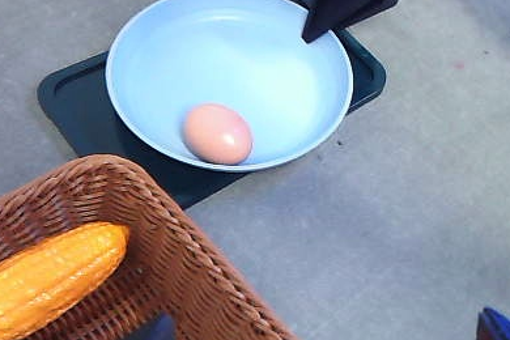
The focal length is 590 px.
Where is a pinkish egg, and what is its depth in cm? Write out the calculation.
Position in the image: (217, 135)
Endpoints: (183, 134), (250, 134)
Size in pixels = 250 − 183 = 67 px
Actual size ≈ 5.2 cm
Depth = focal length × actual size / size in pixels = 590 × 5.2 / 67 = 45.8 cm
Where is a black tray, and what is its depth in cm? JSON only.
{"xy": [75, 100], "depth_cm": 49.1}
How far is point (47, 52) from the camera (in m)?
0.516
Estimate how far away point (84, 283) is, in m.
0.370
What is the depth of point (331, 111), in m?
0.513
